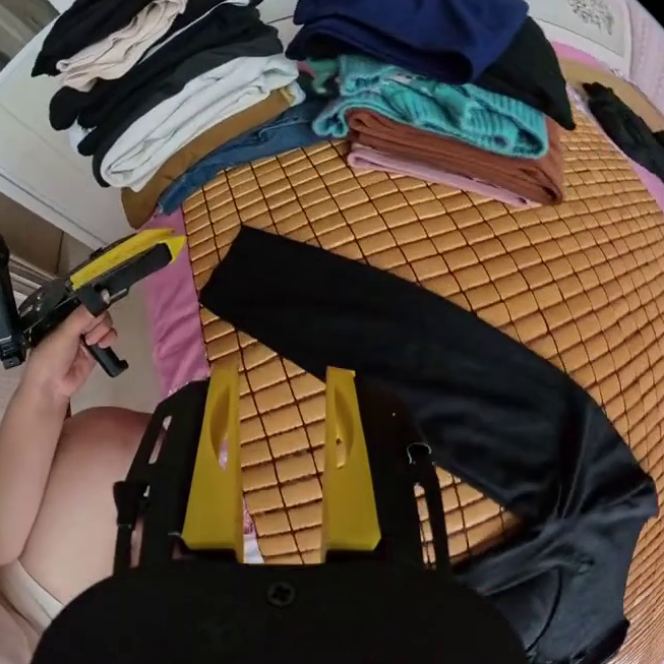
**Does point (329, 181) or point (310, 443) sit farther from the camera? Return JSON.**
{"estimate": "point (329, 181)"}

**Compare the depth of point (293, 510) and point (355, 272). Which is farther? Return JSON.**
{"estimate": "point (355, 272)"}

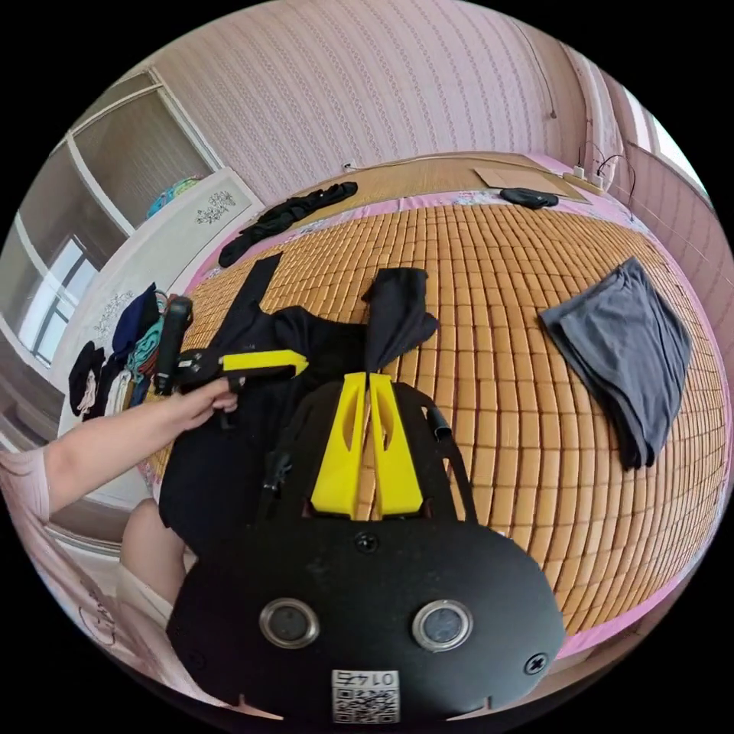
**Does point (211, 224) or point (242, 427) sit farther from the camera? Return JSON.**
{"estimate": "point (211, 224)"}

**Compare the depth of point (502, 354) and point (199, 485). Which is farther? Return JSON.**
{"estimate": "point (199, 485)"}

